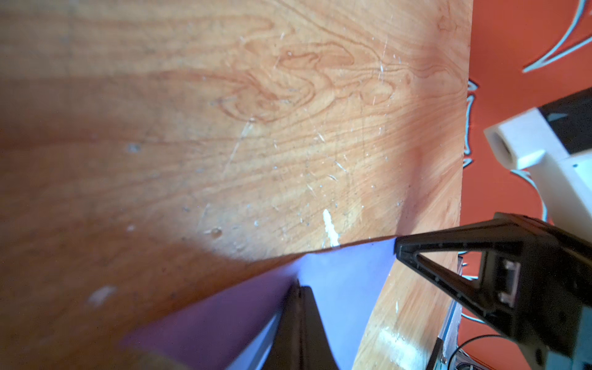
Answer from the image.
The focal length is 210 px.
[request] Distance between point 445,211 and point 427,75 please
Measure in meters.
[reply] approx 0.203 m
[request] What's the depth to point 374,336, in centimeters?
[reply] I'd say 16.6 cm.
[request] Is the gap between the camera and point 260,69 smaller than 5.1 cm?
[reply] no
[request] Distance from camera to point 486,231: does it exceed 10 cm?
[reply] yes
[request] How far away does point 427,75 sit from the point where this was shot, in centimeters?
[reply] Maybe 20.1 cm.
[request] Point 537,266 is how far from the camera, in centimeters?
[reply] It's 13.1 cm away.
